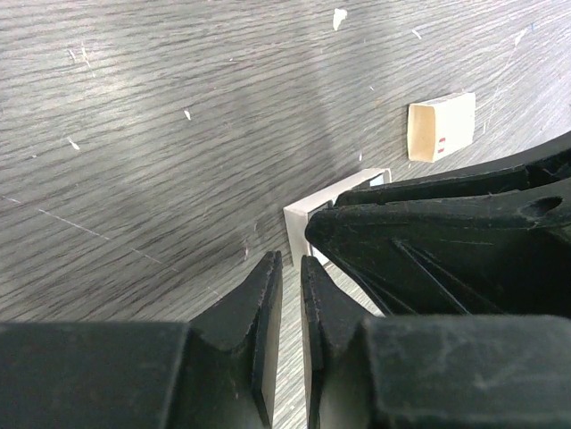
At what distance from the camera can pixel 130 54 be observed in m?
0.108

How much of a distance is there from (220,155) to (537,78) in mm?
366

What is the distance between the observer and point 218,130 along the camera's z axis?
0.132m

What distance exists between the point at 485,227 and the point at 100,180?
4.20 inches

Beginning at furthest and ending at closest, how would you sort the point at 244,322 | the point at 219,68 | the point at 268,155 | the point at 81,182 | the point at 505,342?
1. the point at 268,155
2. the point at 219,68
3. the point at 81,182
4. the point at 244,322
5. the point at 505,342

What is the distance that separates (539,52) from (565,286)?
35.1cm

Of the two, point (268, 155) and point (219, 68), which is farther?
point (268, 155)

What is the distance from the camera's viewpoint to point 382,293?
137 mm

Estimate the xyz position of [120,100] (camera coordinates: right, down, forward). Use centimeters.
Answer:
(-4.6, -3.2, 10.9)

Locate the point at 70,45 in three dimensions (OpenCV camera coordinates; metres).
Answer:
(-0.054, -0.043, 0.098)

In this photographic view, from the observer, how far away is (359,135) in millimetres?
186

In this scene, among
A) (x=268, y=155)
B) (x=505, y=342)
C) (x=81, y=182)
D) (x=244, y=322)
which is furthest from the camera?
(x=268, y=155)

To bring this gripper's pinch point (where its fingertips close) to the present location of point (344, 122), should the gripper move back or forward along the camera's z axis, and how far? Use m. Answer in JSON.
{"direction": "forward", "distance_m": 0.028}

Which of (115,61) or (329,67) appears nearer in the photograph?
(115,61)

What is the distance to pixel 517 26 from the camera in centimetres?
30.3

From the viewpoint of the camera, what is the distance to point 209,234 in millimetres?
137

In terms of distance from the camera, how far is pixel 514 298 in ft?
0.355

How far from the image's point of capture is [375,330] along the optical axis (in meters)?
0.034

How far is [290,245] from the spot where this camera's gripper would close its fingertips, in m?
0.019

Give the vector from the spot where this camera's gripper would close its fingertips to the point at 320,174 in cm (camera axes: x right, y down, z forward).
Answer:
(1.4, -3.7, 2.3)

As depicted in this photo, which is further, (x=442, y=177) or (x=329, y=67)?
(x=329, y=67)

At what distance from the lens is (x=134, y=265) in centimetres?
12.0

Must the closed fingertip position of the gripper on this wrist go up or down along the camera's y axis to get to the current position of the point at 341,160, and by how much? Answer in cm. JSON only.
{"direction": "up", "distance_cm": 4.4}

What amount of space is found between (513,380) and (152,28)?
0.119 m

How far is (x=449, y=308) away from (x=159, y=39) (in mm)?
121

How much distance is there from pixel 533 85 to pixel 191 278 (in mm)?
376

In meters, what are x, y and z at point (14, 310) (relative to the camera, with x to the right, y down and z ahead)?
(-0.070, 0.025, 0.100)
